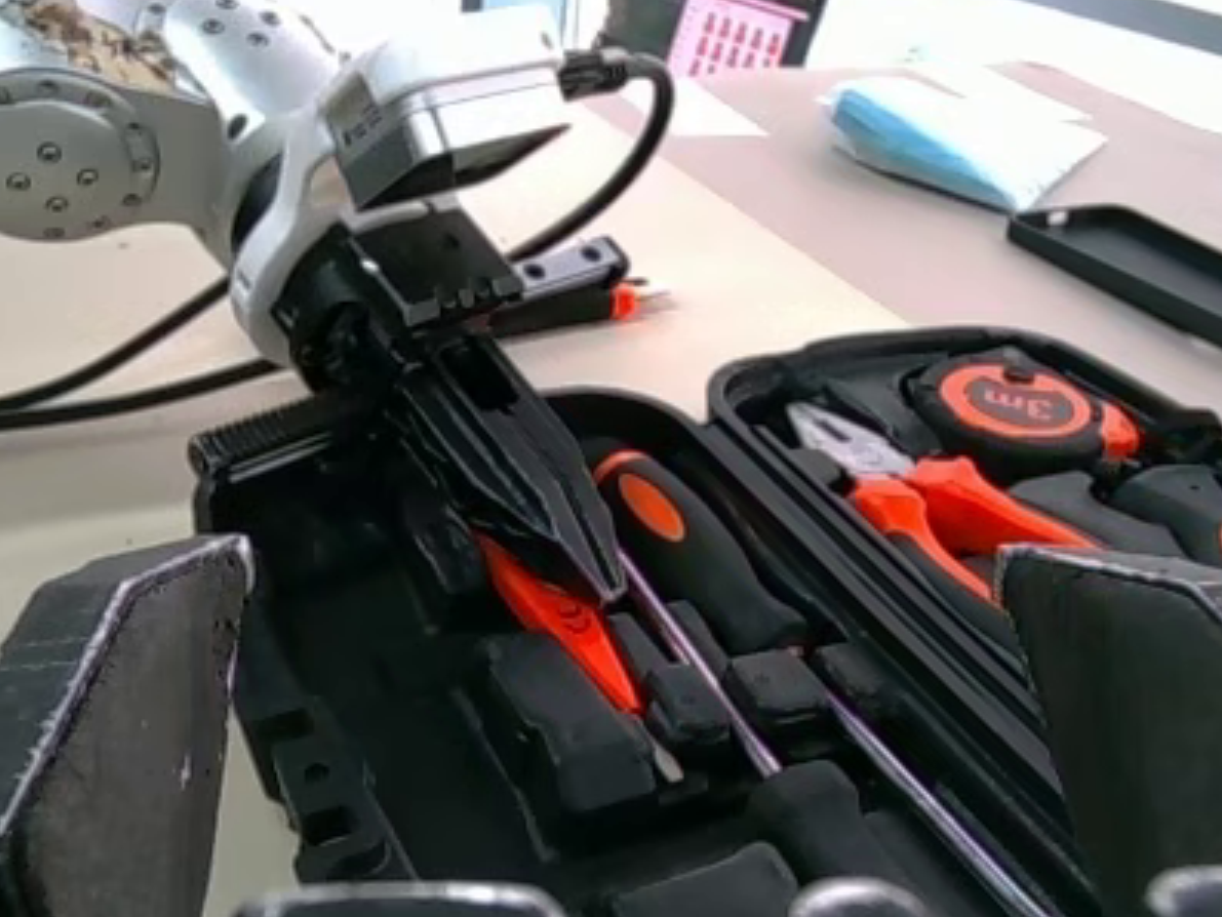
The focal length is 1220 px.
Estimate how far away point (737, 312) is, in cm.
48.9
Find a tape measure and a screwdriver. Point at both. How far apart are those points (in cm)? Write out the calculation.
Tape measure: pixel (1008, 410), depth ~ 36.7 cm
Screwdriver: pixel (706, 570), depth ~ 29.4 cm
Difference across the image ~ 11.1 cm
Depth difference = 36.7 - 29.4 = 7.3 cm
Distance = sqrt(difference across the image**2 + depth difference**2) = sqrt(11.1**2 + 7.3**2) = 13.3 cm
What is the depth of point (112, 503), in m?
0.341
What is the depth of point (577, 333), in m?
0.461
